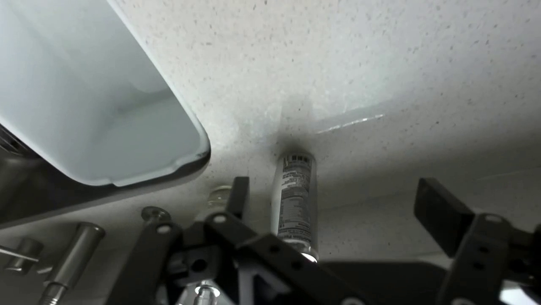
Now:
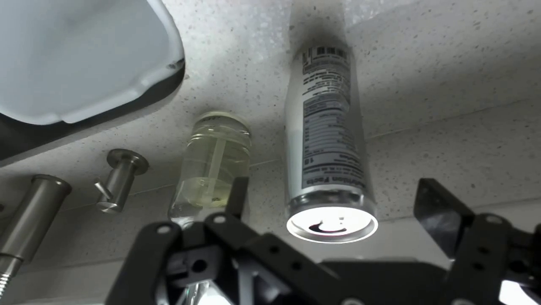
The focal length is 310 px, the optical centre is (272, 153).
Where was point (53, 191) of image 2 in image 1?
[92, 235]
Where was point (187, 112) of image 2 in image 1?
[206, 185]
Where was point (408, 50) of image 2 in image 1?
[347, 158]
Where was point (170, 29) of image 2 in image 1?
[203, 135]
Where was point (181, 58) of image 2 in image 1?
[206, 151]
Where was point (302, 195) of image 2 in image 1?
hidden
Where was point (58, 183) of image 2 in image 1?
[96, 229]
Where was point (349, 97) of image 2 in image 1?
[308, 187]
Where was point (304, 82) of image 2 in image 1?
[283, 177]
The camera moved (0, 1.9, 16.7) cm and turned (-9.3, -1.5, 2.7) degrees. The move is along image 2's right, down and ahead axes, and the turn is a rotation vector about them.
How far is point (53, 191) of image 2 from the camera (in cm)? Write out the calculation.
Same point in image 1: (92, 235)
Lens distortion: small
Without the rotation = (92, 235) rotated by (9.3, 1.5, -2.7) degrees = (111, 190)
Disparity in x = 111 - 53 = 58 px
Pixels from centre = 111 - 272 = -161 px
Depth = (focal length · move right - pixels from centre · move ahead) / disparity = (310 · 0 - (-161) · 16.7) / 58 = (0 - (-2688.7)) / 58 = 2688.7 / 58 = 46.4 cm
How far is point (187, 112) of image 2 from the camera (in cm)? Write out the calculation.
Same point in image 1: (206, 185)
Lens distortion: small
Without the rotation = (206, 185) rotated by (9.3, 1.5, -2.7) degrees = (215, 137)
Disparity in x = 215 - 187 = 28 px
Pixels from centre = 215 - 272 = -57 px
Depth = (focal length · move right - pixels from centre · move ahead) / disparity = (310 · 0 - (-57) · 16.7) / 28 = (0 - (-951.9)) / 28 = 951.9 / 28 = 34.0 cm
